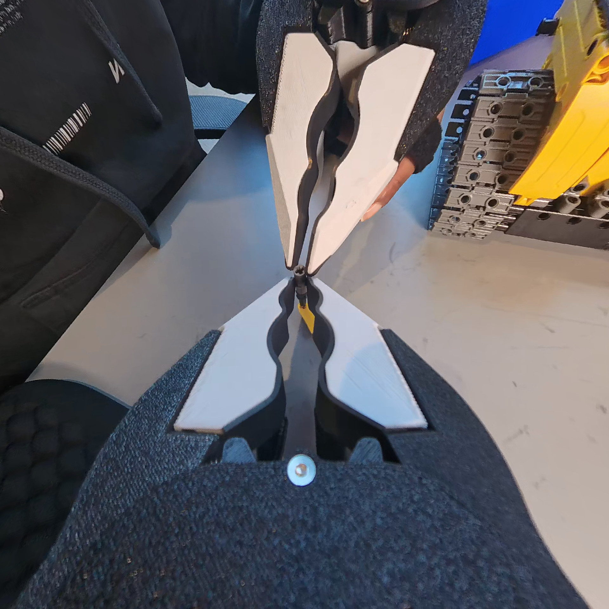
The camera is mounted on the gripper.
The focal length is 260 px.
the depth at point (467, 337)? Report lengths in cm.
16.6 cm.

the depth at point (453, 556)? Report lengths in cm.
4.1 cm.

the depth at point (212, 3)? Report lengths in cm.
24.0 cm.

the depth at point (381, 238)? Report lengths in cm.
20.5 cm.

the depth at point (256, 140)? Report lengths in cm.
27.4 cm.

the depth at point (186, 265)? Report lengths in cm.
21.5 cm.

distance camera point (604, 546)
Report lengths in cm.
11.9 cm.

Let me check the distance from point (467, 337) to point (604, 546). Report lengths in cm.
10.8 cm.

